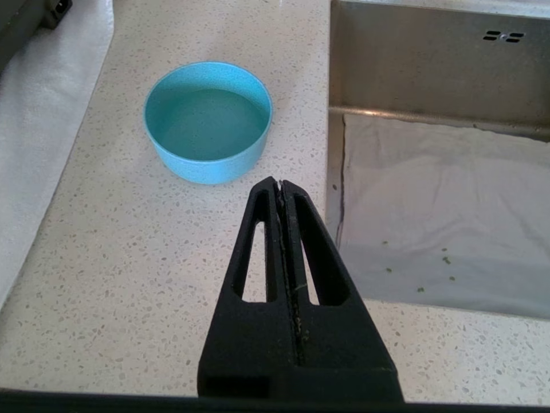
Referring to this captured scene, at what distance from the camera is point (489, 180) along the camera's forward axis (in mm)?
463

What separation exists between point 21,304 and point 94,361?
0.269ft

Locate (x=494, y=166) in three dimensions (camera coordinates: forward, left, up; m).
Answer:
(0.476, -0.269, 0.050)

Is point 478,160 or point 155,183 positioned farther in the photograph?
point 478,160

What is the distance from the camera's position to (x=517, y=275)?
41.1 cm

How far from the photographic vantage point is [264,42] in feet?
1.490

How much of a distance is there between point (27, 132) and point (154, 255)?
0.596 ft

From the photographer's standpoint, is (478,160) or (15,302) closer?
(15,302)

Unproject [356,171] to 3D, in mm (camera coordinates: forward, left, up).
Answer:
(449, -95, 42)

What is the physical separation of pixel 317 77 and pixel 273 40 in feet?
0.254

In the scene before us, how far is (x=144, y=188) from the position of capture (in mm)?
346

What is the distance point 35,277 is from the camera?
300 mm

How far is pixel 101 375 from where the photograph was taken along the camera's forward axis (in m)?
0.272

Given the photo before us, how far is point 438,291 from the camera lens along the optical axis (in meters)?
0.381

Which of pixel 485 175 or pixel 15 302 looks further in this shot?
pixel 485 175

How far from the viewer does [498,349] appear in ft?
1.012

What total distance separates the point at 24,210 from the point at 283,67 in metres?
0.314

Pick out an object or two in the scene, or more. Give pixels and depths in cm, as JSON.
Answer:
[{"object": "blue bowl", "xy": [208, 120], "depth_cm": 36.6}]
